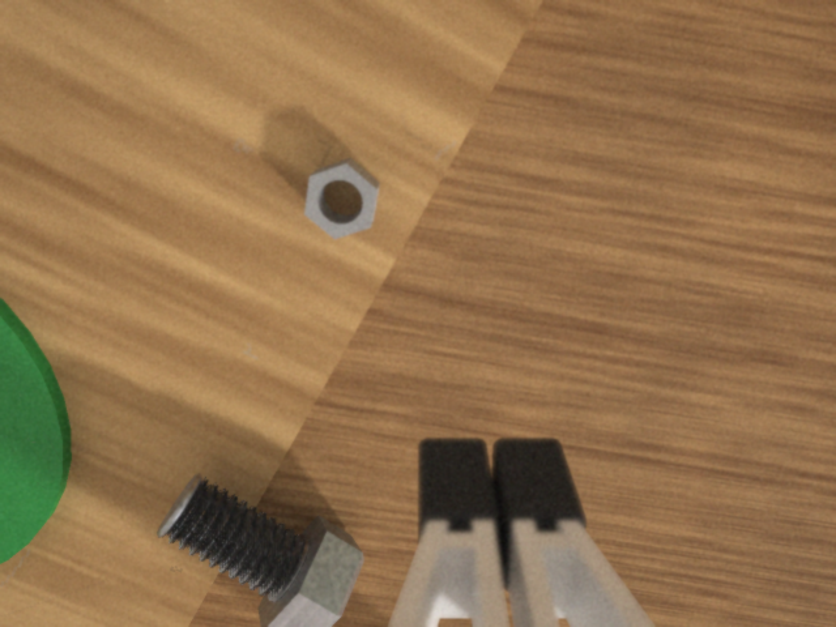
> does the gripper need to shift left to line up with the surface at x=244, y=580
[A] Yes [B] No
A
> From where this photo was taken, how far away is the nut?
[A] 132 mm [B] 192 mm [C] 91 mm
A
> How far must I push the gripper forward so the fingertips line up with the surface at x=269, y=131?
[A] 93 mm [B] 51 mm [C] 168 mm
B
